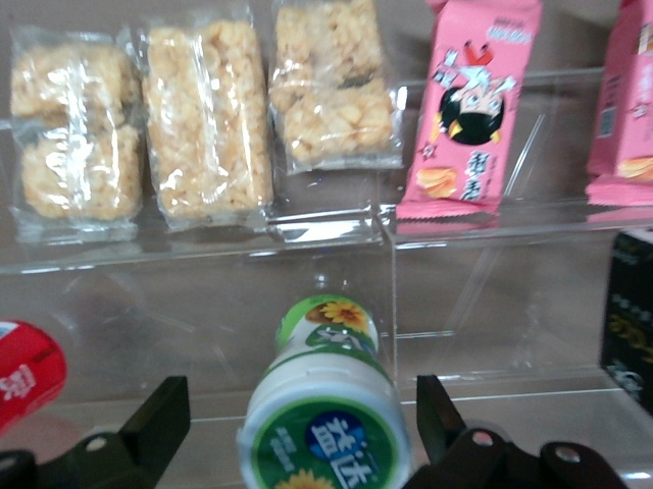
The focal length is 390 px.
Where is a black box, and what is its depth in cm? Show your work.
Position in the image: (633, 306)
Edges: (626, 230), (626, 392)
Apparent span = 392 − 230 = 162 px
Physical span ≈ 7.3 cm
Distance from the camera = focal length × physical span / apparent span = 390 × 7.3 / 162 = 17.6 cm
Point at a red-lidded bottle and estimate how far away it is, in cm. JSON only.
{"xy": [23, 375], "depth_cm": 17.8}
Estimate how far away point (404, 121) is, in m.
0.240
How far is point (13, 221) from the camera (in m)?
0.275
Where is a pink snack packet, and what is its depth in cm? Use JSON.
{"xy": [465, 103], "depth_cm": 19.8}
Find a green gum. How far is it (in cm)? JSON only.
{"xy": [323, 408], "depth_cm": 11.7}
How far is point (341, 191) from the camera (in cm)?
25.9
